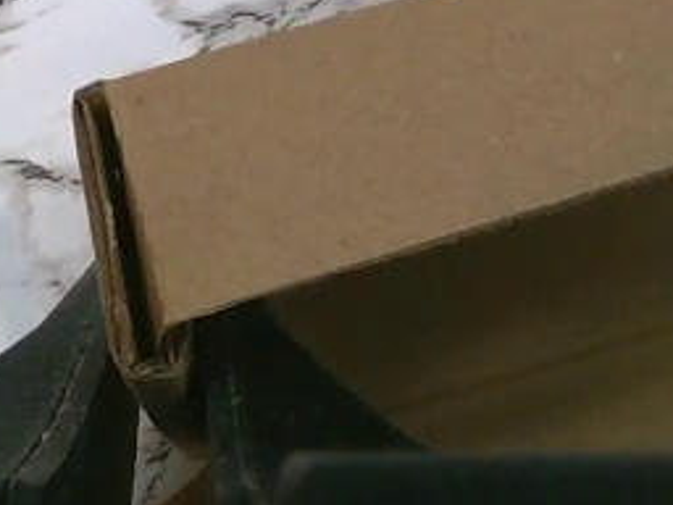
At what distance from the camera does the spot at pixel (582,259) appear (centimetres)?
The depth is 17.2 cm.
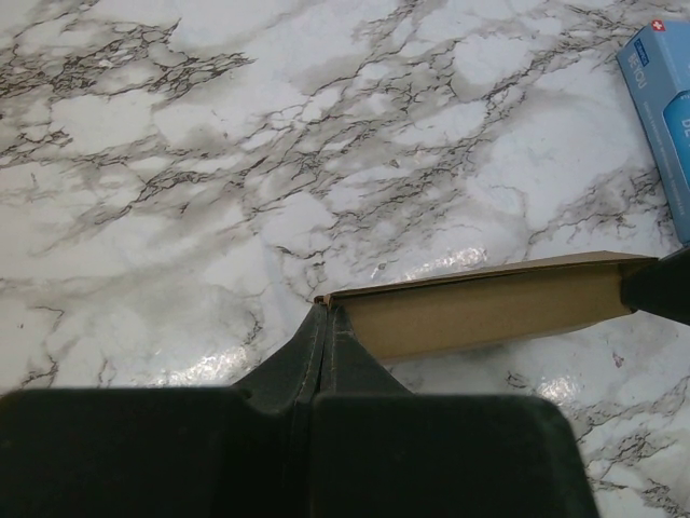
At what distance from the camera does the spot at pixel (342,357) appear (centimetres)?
The depth is 9.7 cm.
